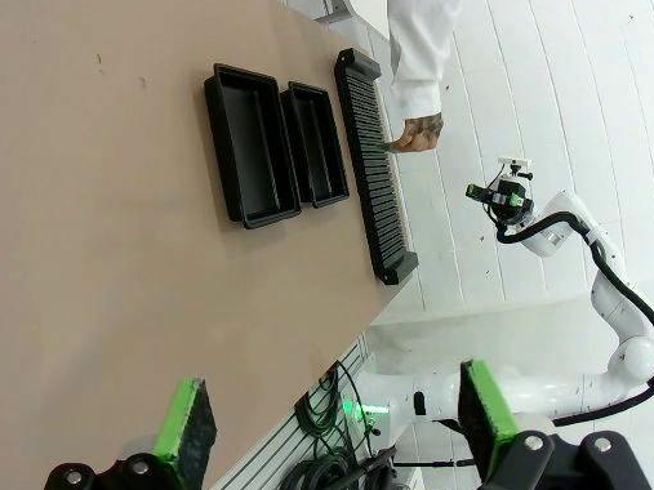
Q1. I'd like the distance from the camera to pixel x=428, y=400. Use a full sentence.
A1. From the viewpoint of this photo, pixel x=428, y=400 is 1000 mm away.

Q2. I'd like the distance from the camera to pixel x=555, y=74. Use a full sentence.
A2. From the viewpoint of this photo, pixel x=555, y=74 is 1706 mm away.

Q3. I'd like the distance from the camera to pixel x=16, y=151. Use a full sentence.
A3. From the viewpoint of this photo, pixel x=16, y=151 is 285 mm away.

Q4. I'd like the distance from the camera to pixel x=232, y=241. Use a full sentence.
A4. From the viewpoint of this photo, pixel x=232, y=241 is 520 mm away.

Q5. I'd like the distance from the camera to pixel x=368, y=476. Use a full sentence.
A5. From the viewpoint of this photo, pixel x=368, y=476 is 1075 mm away.

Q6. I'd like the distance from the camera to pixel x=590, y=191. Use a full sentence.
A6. From the viewpoint of this photo, pixel x=590, y=191 is 1747 mm away.

